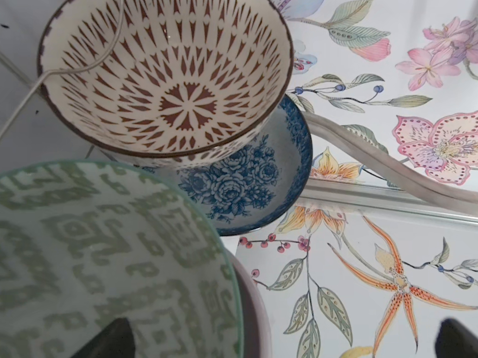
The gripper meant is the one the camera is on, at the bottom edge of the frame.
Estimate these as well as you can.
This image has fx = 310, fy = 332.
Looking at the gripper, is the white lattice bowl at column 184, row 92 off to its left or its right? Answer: Left.
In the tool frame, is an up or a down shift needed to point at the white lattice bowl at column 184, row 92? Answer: Up.
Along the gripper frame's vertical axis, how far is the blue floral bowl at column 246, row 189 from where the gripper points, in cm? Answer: Down by 4 cm.
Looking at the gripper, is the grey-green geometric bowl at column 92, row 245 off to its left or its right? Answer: Left.
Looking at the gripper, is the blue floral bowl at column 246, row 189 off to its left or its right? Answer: Left.
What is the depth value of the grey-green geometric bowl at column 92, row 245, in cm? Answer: 14 cm.
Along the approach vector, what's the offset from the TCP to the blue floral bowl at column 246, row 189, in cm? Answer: 15 cm.
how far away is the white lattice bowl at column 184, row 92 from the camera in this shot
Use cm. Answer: 19 cm.
